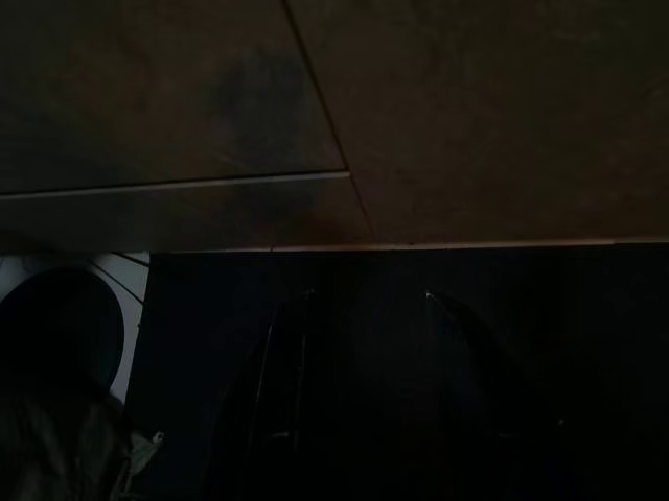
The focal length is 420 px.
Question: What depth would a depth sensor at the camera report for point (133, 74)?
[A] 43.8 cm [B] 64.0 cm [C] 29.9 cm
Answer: C

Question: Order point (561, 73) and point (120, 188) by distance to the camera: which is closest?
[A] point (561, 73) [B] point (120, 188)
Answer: A

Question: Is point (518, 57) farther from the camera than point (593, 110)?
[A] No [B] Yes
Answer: A

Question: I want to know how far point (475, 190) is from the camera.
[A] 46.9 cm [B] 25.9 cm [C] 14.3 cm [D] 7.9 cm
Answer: A

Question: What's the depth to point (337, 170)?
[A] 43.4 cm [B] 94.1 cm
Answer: A

